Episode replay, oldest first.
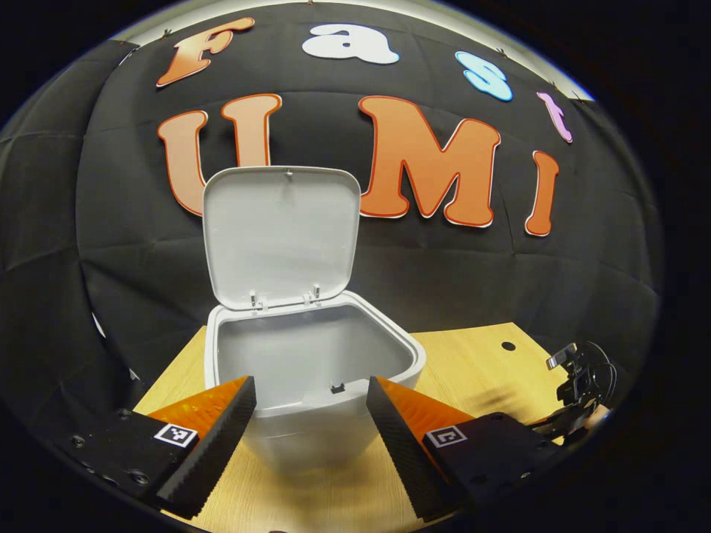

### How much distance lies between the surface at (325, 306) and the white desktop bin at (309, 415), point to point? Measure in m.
0.21

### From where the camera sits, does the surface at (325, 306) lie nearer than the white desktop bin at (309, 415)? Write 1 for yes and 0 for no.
0

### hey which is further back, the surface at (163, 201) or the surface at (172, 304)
surface at (172, 304)

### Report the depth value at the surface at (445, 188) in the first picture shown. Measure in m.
0.48

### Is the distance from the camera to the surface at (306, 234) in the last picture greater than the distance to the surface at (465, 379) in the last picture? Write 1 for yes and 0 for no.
0

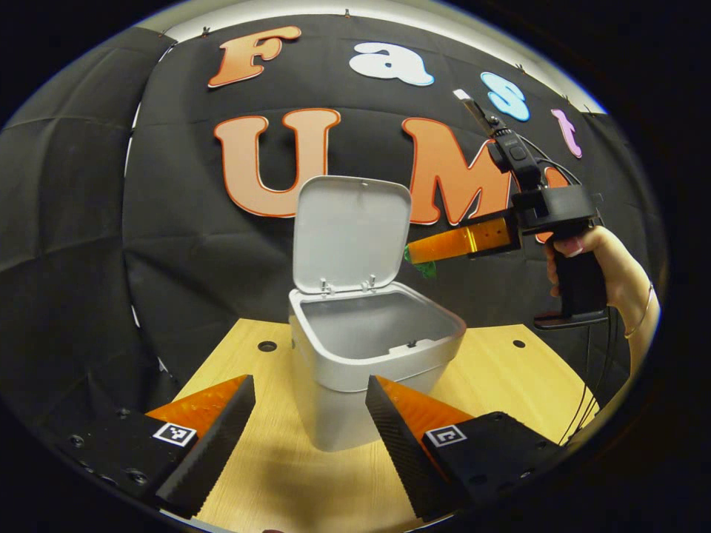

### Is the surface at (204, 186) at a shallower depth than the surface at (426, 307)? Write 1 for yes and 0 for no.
0

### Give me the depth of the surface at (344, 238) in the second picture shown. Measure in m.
0.38

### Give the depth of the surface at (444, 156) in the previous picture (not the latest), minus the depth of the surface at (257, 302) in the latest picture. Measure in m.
-0.28

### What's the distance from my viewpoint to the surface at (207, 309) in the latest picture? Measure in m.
0.67

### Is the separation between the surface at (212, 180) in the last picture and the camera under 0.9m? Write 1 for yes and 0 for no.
1

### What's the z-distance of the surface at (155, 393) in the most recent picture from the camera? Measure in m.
0.49

